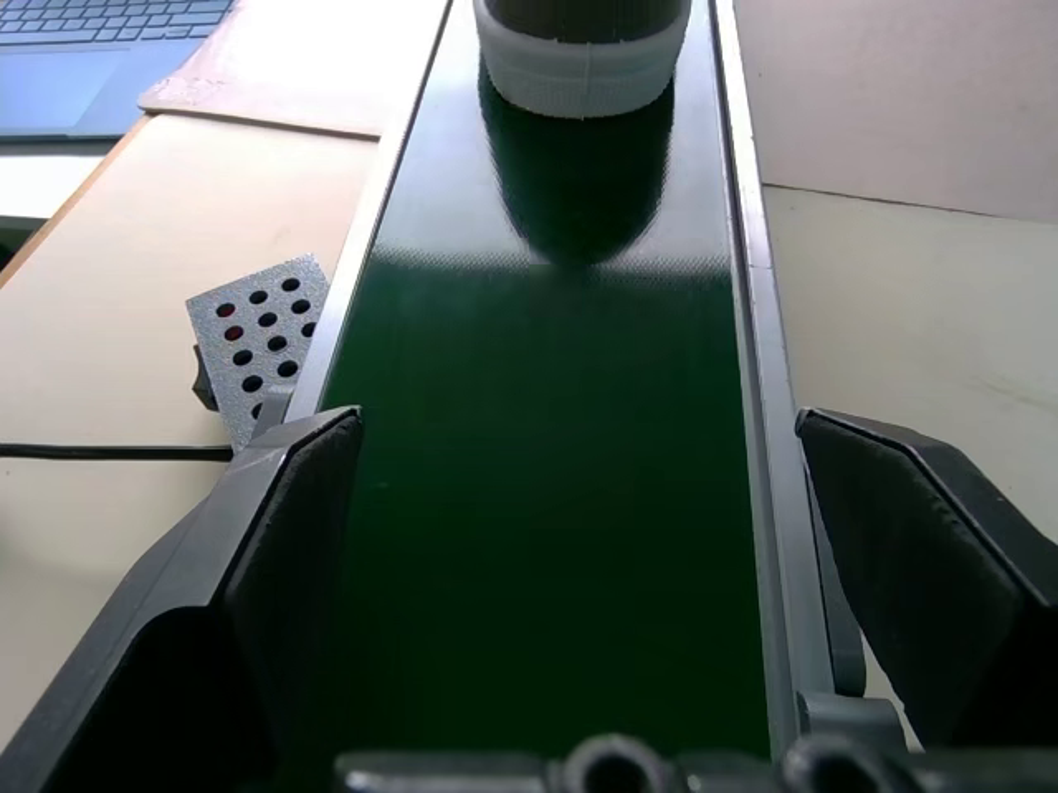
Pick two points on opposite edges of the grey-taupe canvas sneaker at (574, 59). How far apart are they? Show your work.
Actual span ≈ 5.7 cm
Endpoints: (485, 59), (675, 59)
Span in the image = 675 − 485 = 190 px
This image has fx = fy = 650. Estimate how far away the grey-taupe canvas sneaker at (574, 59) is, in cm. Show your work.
Depth = focal length × actual span ÷ span in the image = 650 × 5.7 ÷ 190 = 19.5 cm
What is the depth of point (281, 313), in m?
0.181
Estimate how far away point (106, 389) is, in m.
0.209
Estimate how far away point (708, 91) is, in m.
0.199
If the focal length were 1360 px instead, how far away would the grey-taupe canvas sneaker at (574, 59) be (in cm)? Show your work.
Depth = focal length × actual span ÷ span in the image = 1360 × 5.7 ÷ 190 = 40.8 cm
